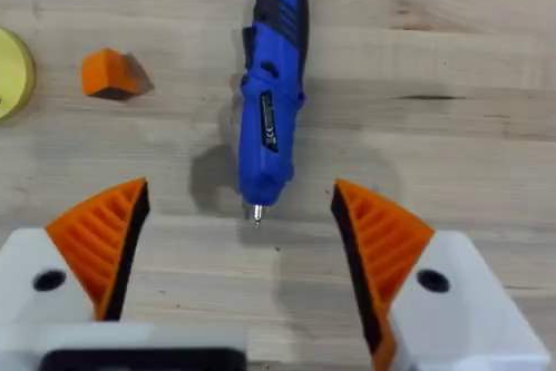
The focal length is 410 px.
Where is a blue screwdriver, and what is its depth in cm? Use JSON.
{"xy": [275, 38], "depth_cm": 33.0}
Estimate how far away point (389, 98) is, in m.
0.369
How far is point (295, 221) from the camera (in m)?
0.385
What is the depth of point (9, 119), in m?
0.382
